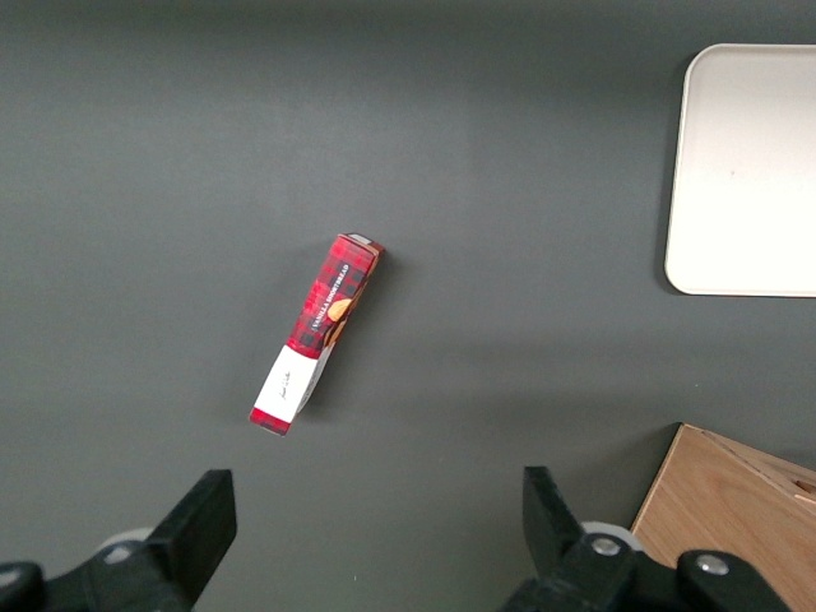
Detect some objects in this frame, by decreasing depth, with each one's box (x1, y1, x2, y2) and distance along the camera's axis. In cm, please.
white tray: [666, 45, 816, 297], 55.9 cm
wooden block: [632, 425, 816, 612], 49.9 cm
red white cookie box: [250, 233, 384, 436], 47.3 cm

